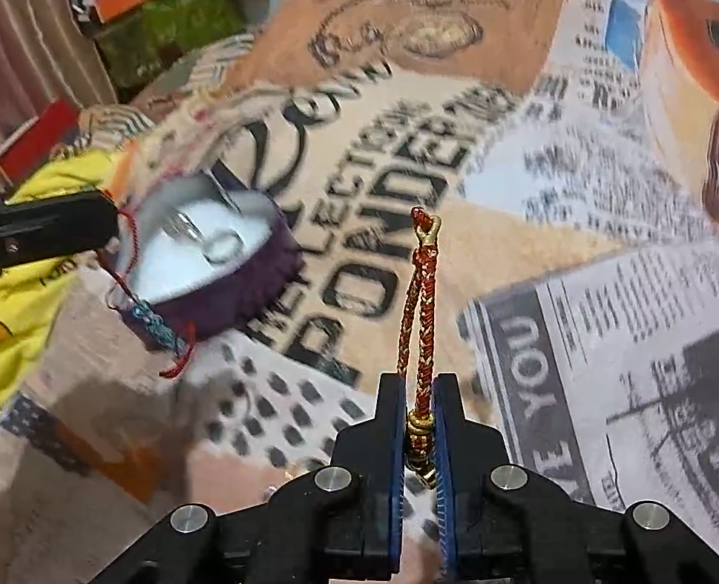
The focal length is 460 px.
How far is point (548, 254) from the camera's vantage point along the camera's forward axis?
0.201m

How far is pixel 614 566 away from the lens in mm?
59

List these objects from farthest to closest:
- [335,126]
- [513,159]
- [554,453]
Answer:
[335,126] > [513,159] > [554,453]

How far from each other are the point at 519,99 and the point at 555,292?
258 millimetres

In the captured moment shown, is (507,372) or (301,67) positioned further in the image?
(301,67)

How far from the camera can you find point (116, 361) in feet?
0.743

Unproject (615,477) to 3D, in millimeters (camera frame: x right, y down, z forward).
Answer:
(99, 75, 150)

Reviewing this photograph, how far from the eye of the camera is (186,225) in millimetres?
243

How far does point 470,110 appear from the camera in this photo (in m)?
0.316

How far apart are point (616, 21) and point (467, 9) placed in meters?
0.205

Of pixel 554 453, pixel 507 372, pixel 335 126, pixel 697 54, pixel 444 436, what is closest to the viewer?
pixel 444 436

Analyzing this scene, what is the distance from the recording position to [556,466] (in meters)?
0.161

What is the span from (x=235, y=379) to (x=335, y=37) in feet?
1.648

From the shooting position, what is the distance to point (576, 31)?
0.448 meters

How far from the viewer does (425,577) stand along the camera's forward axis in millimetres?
145

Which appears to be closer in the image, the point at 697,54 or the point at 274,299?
the point at 274,299

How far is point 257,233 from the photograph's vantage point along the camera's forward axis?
233 millimetres

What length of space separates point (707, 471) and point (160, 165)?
426mm

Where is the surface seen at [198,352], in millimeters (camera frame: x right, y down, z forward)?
(-82, 31, 222)

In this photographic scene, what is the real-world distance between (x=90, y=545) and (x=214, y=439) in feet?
0.275

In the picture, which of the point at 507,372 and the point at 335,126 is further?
the point at 335,126

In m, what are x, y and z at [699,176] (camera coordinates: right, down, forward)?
(0.261, -0.089, 0.275)

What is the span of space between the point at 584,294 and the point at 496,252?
4.6cm
